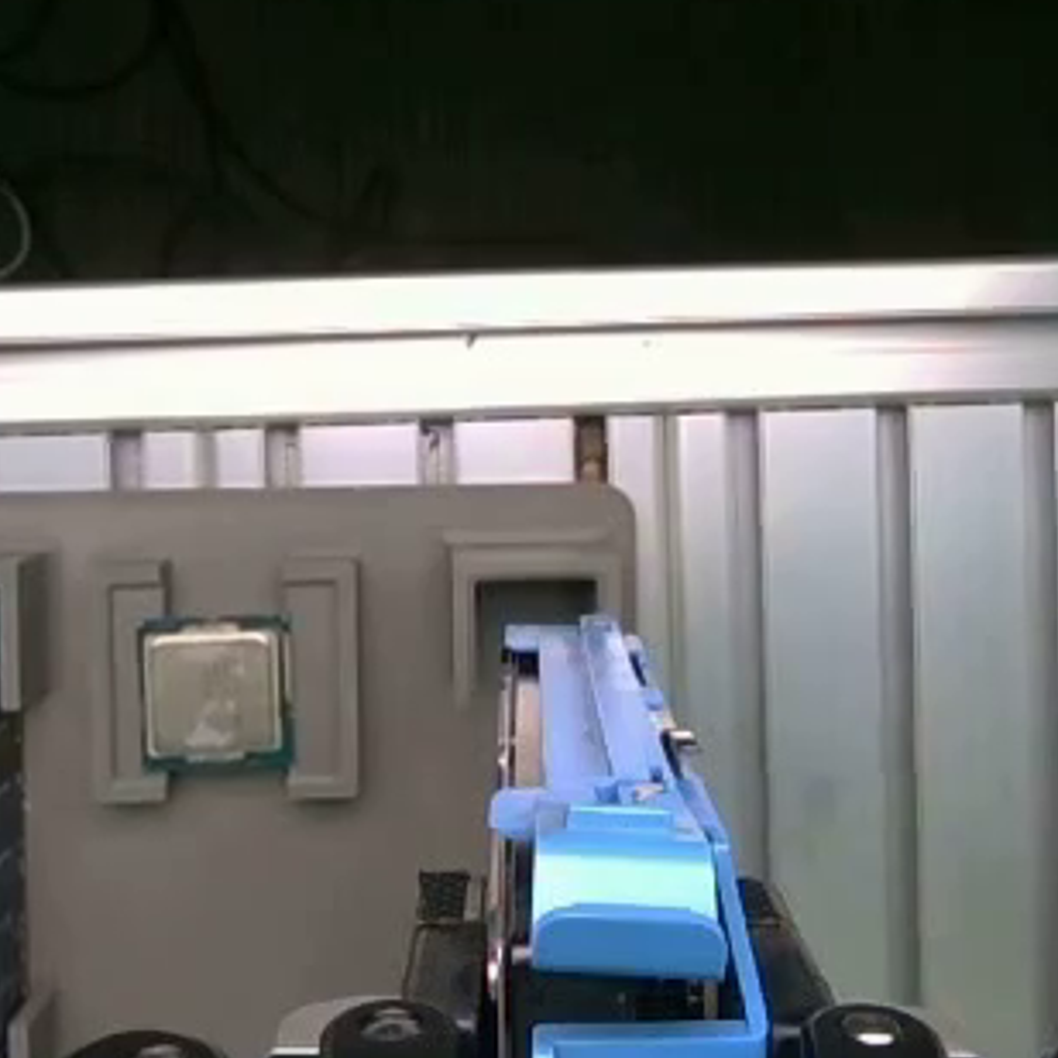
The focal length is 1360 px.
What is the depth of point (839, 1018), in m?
0.114
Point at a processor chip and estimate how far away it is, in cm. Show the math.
Pixel: (218, 678)
Edge pixels: (142, 696), (283, 691)
Apparent span = sqrt((283 - 142)**2 + (696 - 691)**2) = 141 px
Physical span ~ 3.4 cm
Depth = focal length * physical span / apparent span = 1360 * 3.4 / 141 = 32.8 cm
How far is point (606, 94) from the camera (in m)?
1.183
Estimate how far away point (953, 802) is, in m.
0.361
